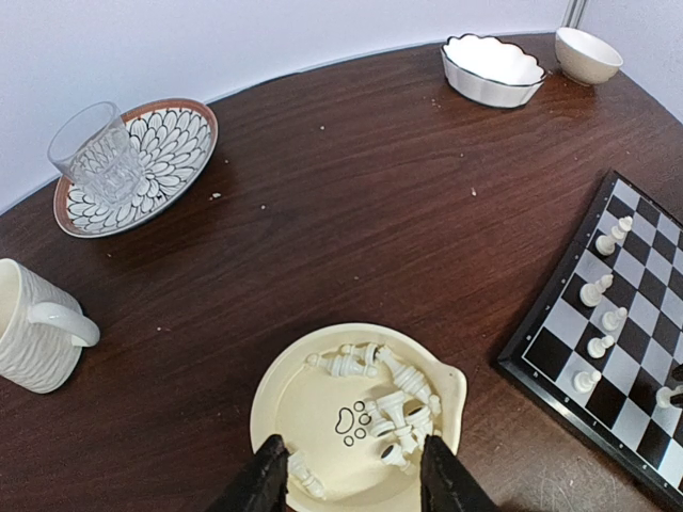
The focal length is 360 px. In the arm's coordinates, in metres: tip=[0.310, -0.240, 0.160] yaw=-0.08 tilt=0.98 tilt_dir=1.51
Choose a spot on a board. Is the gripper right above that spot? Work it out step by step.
Board: pixel (620, 416)
Where the gripper would land: (360, 459)
Offset right in the picture ~ 0.198 m
Offset up in the picture ~ 0.008 m
Picture right, in the arm's axes = (cos(yaw), sin(yaw)) = (cos(-0.08), sin(-0.08)) = (0.997, -0.080)
Picture up, in the arm's axes = (-sin(yaw), cos(yaw)) = (0.080, 0.997)
Move = offset right * picture right + offset up * picture up = 0.198 * (0.997, -0.080) + 0.008 * (0.080, 0.997) = (0.198, -0.008) m
Goal = tip + move = (0.310, -0.240) + (0.198, -0.008) = (0.508, -0.248) m
Distance to move = sqrt(0.198**2 + (-0.008)**2) = 0.198 m
Lined up (within 0.02 m)? 0.198 >= 0.02, so no
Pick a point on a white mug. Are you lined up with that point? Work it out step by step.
White mug: pixel (46, 331)
Where the gripper would land: (360, 459)
Offset right in the picture ~ -0.247 m
Offset up in the picture ~ 0.062 m
Picture right, in the arm's axes = (cos(yaw), sin(yaw)) = (cos(-0.08), sin(-0.08)) = (0.997, -0.080)
Picture up, in the arm's axes = (-sin(yaw), cos(yaw)) = (0.080, 0.997)
Move = offset right * picture right + offset up * picture up = -0.247 * (0.997, -0.080) + 0.062 * (0.080, 0.997) = (-0.241, 0.082) m
Goal = tip + move = (0.310, -0.240) + (-0.241, 0.082) = (0.069, -0.158) m
Distance to move = sqrt((-0.241)**2 + 0.082**2) = 0.255 m
Lined up (within 0.02 m)? 0.255 >= 0.02, so no
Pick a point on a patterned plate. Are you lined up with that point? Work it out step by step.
Patterned plate: pixel (174, 132)
Where the gripper would land: (360, 459)
Offset right in the picture ~ -0.219 m
Offset up in the picture ~ 0.327 m
Picture right, in the arm's axes = (cos(yaw), sin(yaw)) = (cos(-0.08), sin(-0.08)) = (0.997, -0.080)
Picture up, in the arm's axes = (-sin(yaw), cos(yaw)) = (0.080, 0.997)
Move = offset right * picture right + offset up * picture up = -0.219 * (0.997, -0.080) + 0.327 * (0.080, 0.997) = (-0.192, 0.344) m
Goal = tip + move = (0.310, -0.240) + (-0.192, 0.344) = (0.118, 0.104) m
Distance to move = sqrt((-0.192)**2 + 0.344**2) = 0.394 m
Lined up (within 0.02 m)? 0.394 >= 0.02, so no
